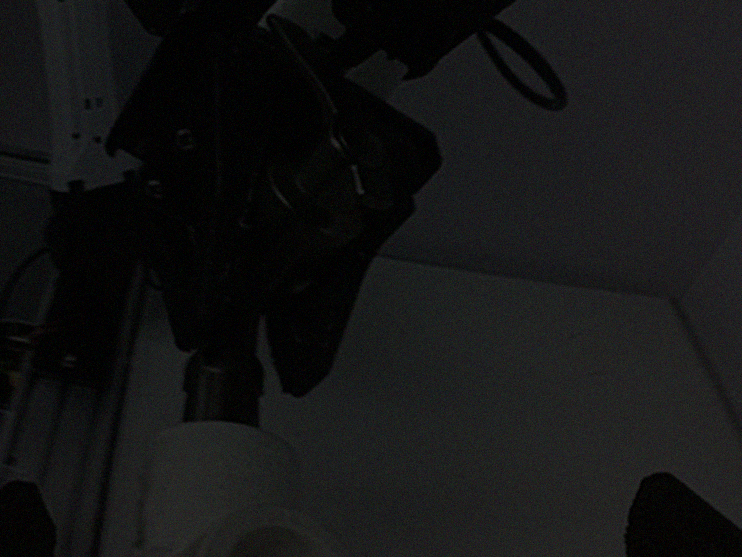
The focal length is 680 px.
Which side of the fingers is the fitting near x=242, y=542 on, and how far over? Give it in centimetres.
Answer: 1.9 centimeters to the left
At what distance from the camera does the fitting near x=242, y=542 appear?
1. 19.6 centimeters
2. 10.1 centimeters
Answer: 2. 10.1 centimeters
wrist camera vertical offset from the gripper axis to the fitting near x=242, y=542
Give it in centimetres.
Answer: 1.1 centimeters down
